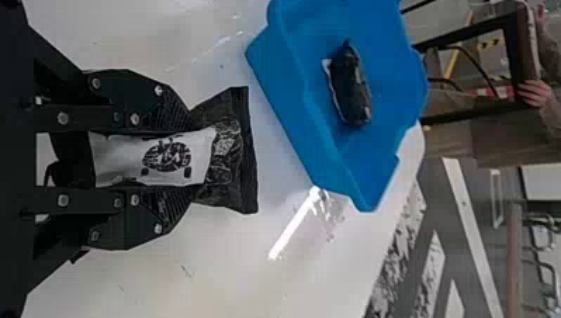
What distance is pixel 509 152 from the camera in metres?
1.170

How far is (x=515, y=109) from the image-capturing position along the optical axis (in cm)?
109.3

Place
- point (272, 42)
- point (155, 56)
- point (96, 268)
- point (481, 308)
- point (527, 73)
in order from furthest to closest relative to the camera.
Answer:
point (481, 308) > point (527, 73) > point (272, 42) > point (155, 56) > point (96, 268)

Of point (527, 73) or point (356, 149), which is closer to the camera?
point (356, 149)

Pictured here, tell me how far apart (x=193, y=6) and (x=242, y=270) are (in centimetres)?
25.1

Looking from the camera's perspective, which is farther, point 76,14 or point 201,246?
point 201,246

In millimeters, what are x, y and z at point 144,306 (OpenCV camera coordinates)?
(-98, 106, 222)

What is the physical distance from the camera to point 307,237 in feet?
1.198

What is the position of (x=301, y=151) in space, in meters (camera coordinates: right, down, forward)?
(0.025, -0.009, 0.353)

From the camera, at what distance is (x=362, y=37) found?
0.504m

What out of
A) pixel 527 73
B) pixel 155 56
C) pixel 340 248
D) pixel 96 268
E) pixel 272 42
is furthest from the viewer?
pixel 527 73

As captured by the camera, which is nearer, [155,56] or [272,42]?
[155,56]

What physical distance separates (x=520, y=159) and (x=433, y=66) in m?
1.022

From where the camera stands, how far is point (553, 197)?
6296 millimetres

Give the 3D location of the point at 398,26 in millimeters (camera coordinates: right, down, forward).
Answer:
(186, -210, 471)

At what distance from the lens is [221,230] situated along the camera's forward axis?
0.278 m

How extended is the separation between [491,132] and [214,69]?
128.7 centimetres

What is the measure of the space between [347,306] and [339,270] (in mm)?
53

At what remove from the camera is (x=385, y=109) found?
20.07 inches

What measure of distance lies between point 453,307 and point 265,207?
3.628m

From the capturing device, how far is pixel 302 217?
36.3 centimetres

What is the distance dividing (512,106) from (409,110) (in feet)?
2.997

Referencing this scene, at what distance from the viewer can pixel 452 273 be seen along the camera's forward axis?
3150 mm
